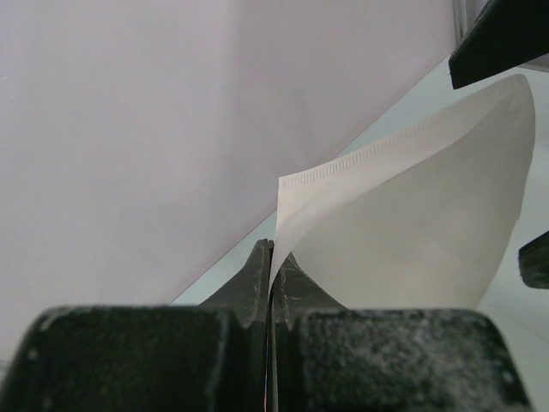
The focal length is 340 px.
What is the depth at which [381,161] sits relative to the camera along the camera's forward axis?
11.3 centimetres

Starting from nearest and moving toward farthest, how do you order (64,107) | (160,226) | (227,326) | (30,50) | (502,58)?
(227,326), (502,58), (30,50), (64,107), (160,226)

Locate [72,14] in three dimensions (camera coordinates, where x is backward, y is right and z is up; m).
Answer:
(-0.429, -0.265, 0.251)

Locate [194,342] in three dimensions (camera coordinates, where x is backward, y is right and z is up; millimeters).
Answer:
(-33, -8, -13)

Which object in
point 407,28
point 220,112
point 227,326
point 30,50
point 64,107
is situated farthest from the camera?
point 407,28

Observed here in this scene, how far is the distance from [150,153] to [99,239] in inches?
7.12

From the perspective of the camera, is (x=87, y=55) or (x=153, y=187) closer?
(x=87, y=55)

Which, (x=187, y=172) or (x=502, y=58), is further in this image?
(x=187, y=172)

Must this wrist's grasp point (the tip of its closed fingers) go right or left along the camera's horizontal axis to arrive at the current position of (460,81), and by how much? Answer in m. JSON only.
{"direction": "right", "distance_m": 0.080}

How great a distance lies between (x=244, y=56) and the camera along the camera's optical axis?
56.3cm

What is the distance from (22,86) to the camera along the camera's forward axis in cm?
44.0

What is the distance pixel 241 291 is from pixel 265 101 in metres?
0.57

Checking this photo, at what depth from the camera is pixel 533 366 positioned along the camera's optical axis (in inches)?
15.69

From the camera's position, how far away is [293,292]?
9.0 centimetres

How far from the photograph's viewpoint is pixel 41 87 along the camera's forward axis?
0.45 metres

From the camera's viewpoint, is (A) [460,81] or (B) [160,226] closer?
(A) [460,81]

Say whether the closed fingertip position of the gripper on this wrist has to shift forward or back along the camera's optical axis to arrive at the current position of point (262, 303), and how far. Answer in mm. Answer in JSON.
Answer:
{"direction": "back", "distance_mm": 66}

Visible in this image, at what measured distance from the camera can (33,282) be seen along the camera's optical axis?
570mm

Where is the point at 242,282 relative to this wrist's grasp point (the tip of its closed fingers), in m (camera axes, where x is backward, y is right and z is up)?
(0.052, -0.008, -0.004)

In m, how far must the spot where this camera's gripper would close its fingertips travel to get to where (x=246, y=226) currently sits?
0.60

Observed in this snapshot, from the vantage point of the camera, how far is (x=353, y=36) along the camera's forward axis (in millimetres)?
647

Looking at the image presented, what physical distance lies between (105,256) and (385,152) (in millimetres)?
619

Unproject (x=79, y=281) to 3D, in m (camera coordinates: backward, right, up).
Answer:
(-0.611, -0.364, -0.133)

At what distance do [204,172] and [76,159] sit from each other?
209 millimetres

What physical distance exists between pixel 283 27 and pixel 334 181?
54.5 cm

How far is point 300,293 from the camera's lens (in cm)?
8.9

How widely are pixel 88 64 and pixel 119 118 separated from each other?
0.08 m
